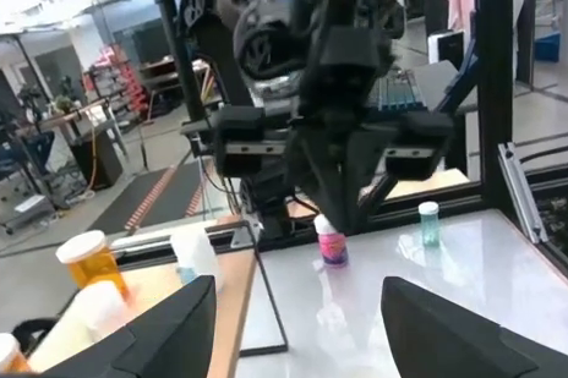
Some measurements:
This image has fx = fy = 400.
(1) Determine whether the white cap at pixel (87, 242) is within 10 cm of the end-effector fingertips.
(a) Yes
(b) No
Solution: (b) No
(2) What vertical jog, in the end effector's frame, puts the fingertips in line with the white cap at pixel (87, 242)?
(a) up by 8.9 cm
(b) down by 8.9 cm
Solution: (b) down by 8.9 cm
